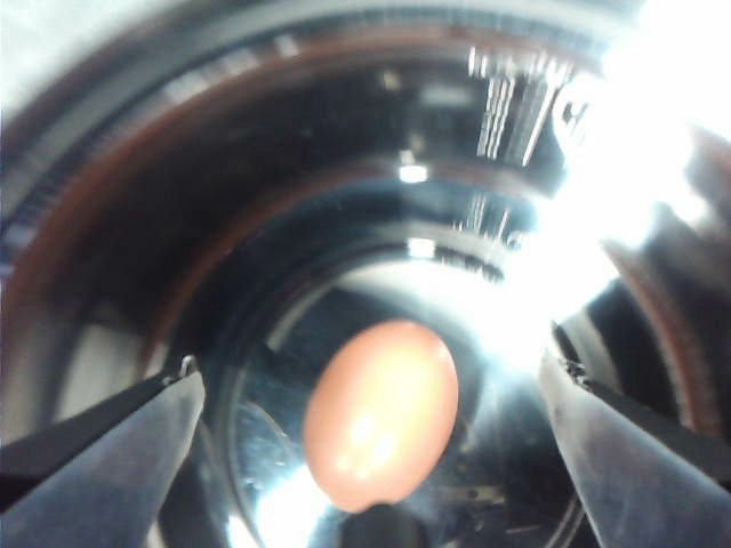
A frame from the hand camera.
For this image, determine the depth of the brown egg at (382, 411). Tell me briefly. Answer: The camera sees the brown egg at (382, 411) at a depth of 5.4 in.
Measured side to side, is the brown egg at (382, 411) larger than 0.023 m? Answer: Yes.
